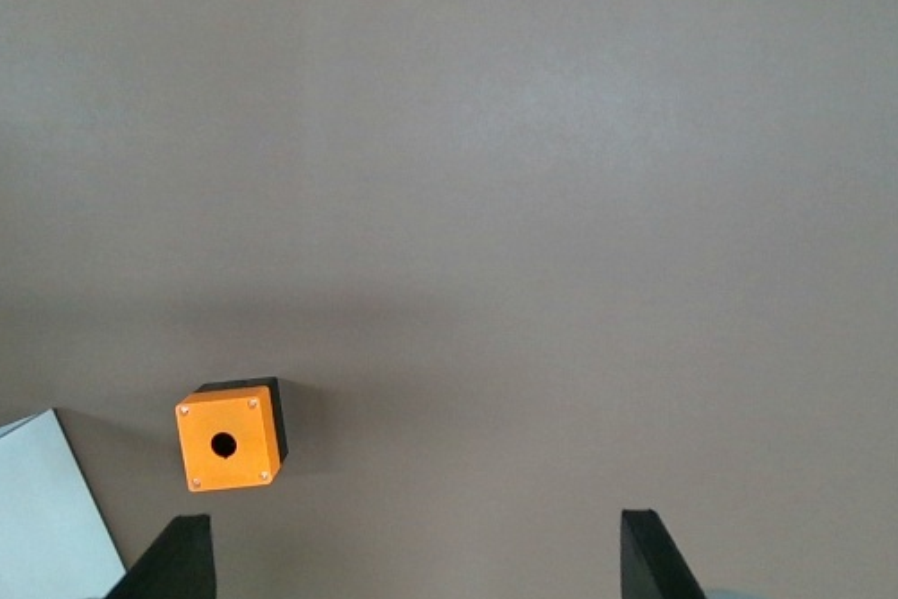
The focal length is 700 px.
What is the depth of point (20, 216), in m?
0.613
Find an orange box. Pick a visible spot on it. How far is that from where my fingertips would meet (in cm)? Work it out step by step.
Where the fingertips would meet: at (417, 522), depth: about 16.4 cm
Orange box: at (230, 424), depth: about 57.6 cm
Forward = object depth - fingertip depth = 57.6 - 16.4 = 41.2 cm
Right of the fingertips: about -18.3 cm
Down from the fingertips: about 6.9 cm
Straight-line distance = sqrt(forward^2 + right^2 + down^2) = sqrt(41.2^2 + (-18.3)^2 + 6.9^2) = 45.6 cm
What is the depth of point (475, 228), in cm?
62.1
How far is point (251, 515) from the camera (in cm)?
65.3
